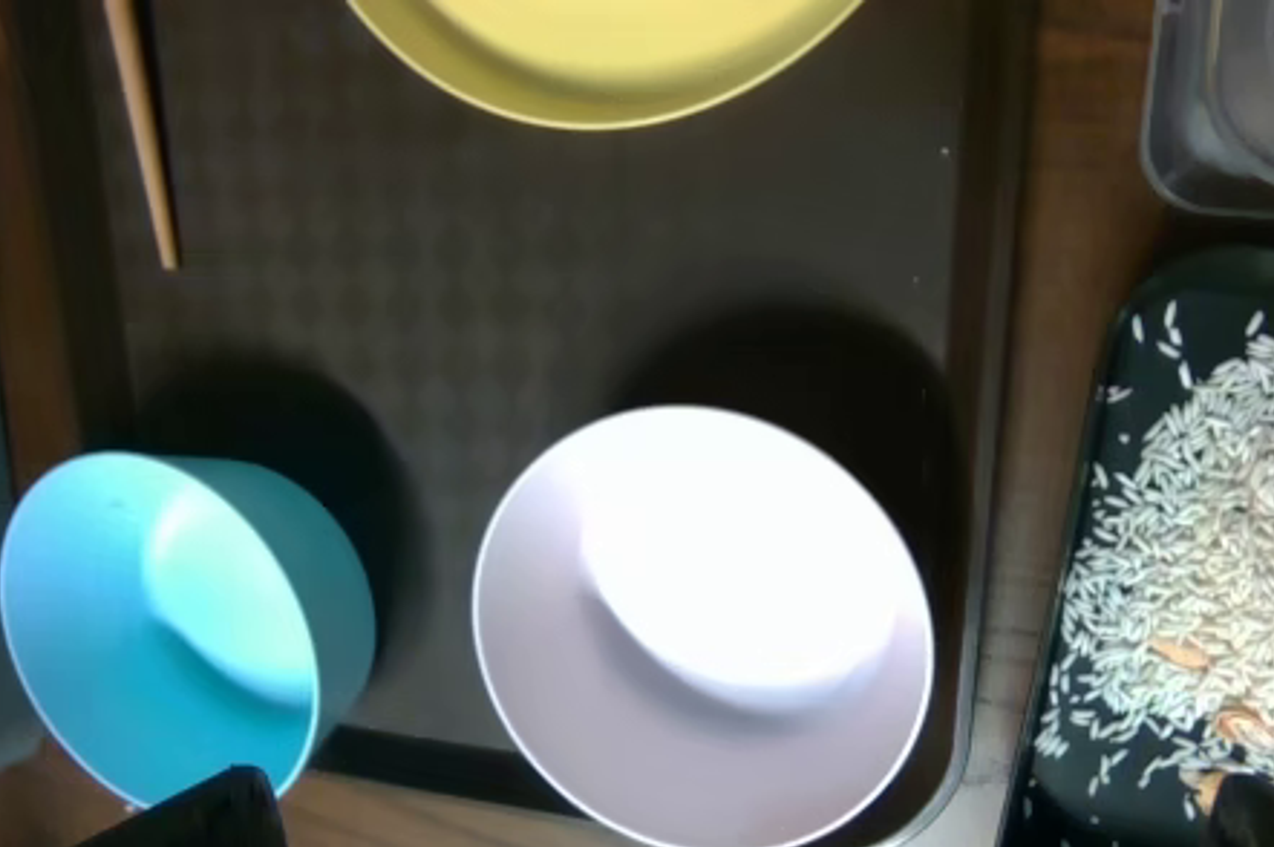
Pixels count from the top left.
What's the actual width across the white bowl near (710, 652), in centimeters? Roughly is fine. Maybe 12 cm.
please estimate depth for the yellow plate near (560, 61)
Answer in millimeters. It's 253 mm away.
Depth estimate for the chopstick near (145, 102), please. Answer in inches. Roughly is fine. 11 in from the camera.
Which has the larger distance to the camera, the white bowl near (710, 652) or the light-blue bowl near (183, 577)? The light-blue bowl is deeper.
